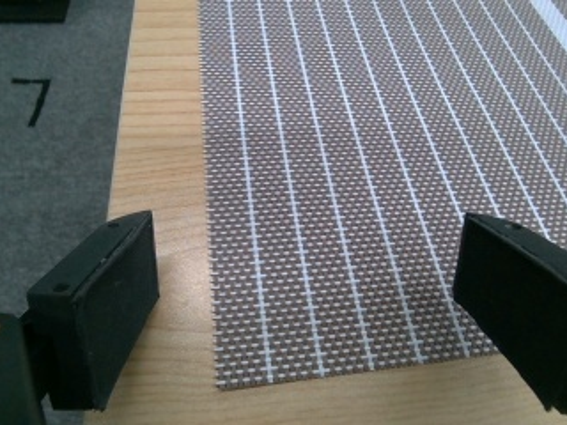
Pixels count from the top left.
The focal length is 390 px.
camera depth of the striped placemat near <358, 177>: 12.4 cm
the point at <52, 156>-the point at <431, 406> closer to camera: The point at <431, 406>
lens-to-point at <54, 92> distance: 94.7 cm
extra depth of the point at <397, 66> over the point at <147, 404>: 6.3 cm
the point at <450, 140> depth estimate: 13.5 cm
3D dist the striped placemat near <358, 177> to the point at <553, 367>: 7.2 cm
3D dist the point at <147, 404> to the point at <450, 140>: 12.3 cm
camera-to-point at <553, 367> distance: 6.6 cm
